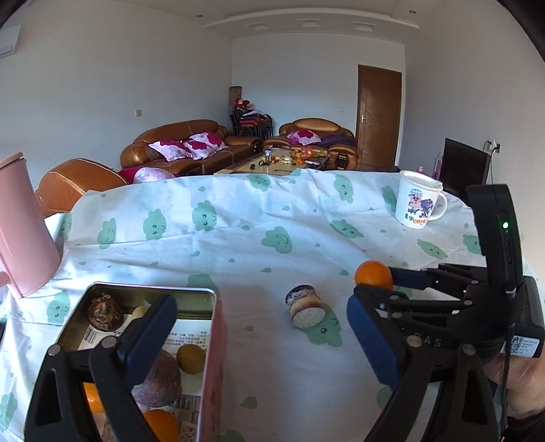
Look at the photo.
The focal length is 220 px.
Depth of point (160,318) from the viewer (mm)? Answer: 85 mm
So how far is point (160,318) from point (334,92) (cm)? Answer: 453.7 cm
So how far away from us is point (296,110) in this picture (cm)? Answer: 399.7 cm
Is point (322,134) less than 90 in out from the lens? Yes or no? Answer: No
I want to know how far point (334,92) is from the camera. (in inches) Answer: 143.2 in
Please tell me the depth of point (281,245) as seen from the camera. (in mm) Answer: 327 mm
